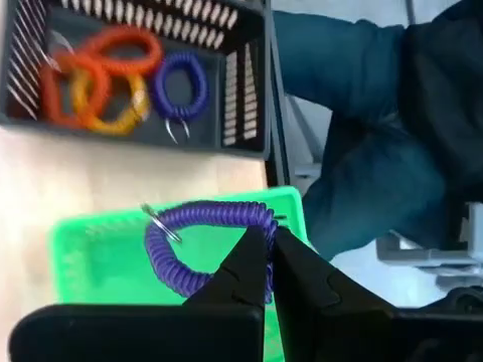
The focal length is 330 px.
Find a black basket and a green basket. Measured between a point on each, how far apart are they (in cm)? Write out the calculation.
Black basket: pixel (224, 35), depth ~ 24.6 cm
Green basket: pixel (104, 275), depth ~ 21.3 cm
Gap across the image ~ 18.9 cm
Depth gap = 24.6 - 21.3 = 3.3 cm
Total distance = sqrt(gap across the image**2 + depth gap**2) = sqrt(18.9**2 + 3.3**2) = 19.2 cm
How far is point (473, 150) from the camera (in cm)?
55.7
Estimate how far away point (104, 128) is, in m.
0.214
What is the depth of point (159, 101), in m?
0.232
